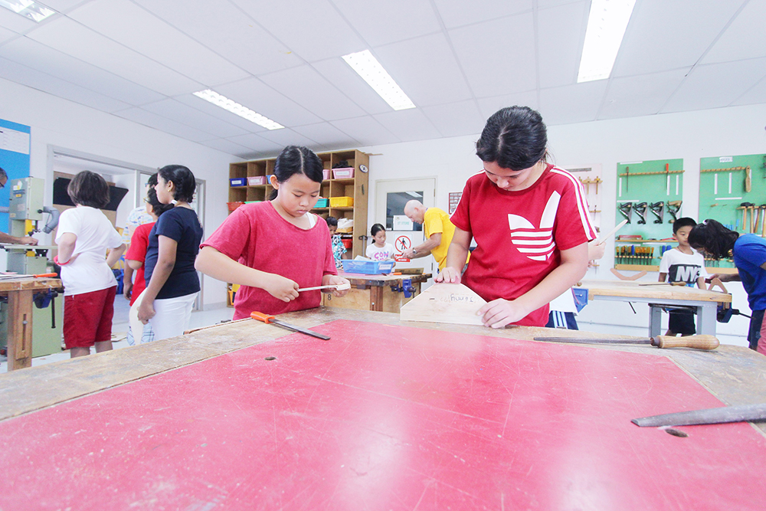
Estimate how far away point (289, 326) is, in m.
0.958
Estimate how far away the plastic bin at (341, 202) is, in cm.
493.8
